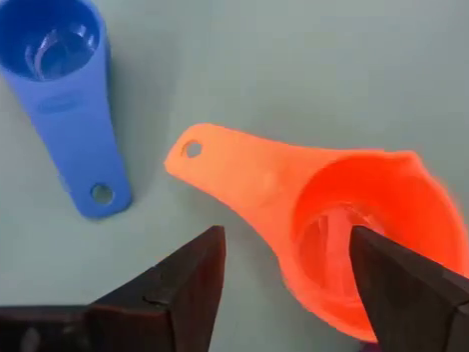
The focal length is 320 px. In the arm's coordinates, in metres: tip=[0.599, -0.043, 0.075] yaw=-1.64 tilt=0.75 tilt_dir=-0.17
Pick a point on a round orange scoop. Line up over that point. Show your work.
Round orange scoop: pixel (250, 174)
Where the gripper would land: (281, 249)
Gap right in the picture ≈ -0.012 m
Gap up in the picture ≈ 0.031 m
Picture right, in the arm's axes = (cos(yaw), sin(yaw)) = (cos(-1.64), sin(-1.64)) = (-0.069, -0.998)
Picture up, in the arm's axes = (-sin(yaw), cos(yaw)) = (0.998, -0.069)
Move = gap right × picture right + gap up × picture up = -0.012 × (-0.069, -0.998) + 0.031 × (0.998, -0.069) = (0.032, 0.010) m
Goal = tip + move = (0.599, -0.043) + (0.032, 0.010) = (0.631, -0.033) m
Distance to move = √(0.032² + 0.010²) = 0.034 m
Lined up to begin with (within 0.02 m)? 0.034 ≥ 0.02, so no
